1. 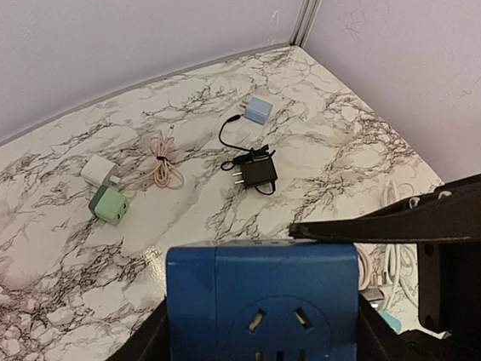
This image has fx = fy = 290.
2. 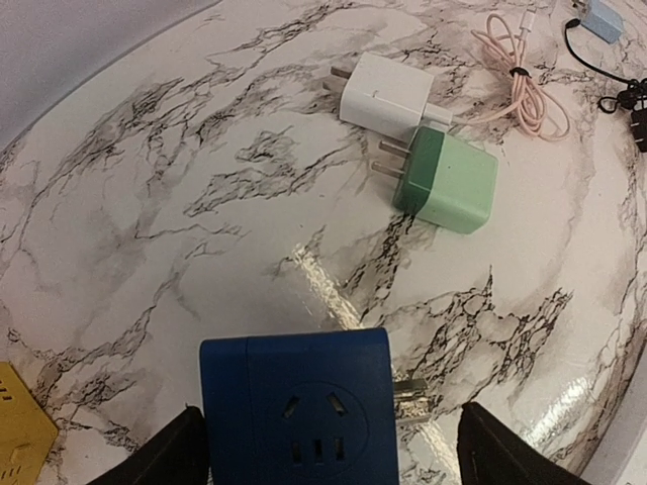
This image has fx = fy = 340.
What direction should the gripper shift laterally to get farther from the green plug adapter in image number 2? left
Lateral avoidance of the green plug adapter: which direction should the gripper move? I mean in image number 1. right
